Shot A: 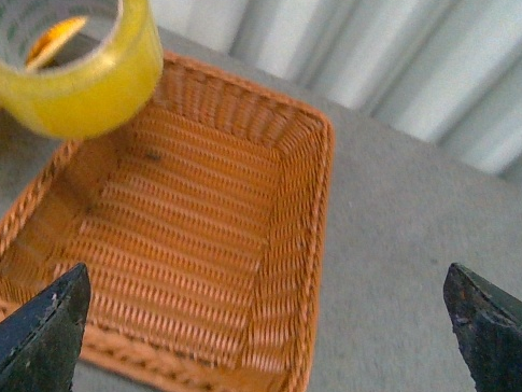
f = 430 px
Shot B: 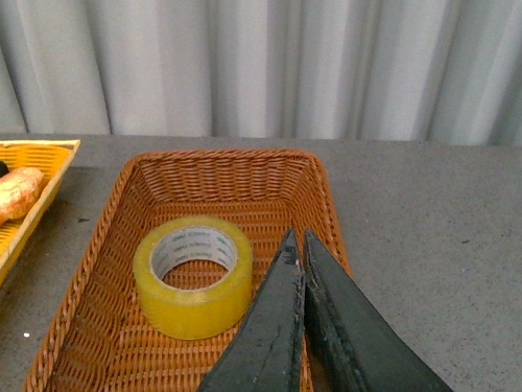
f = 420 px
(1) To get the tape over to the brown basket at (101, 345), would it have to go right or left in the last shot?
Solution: left
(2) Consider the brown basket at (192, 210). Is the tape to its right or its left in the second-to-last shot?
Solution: left
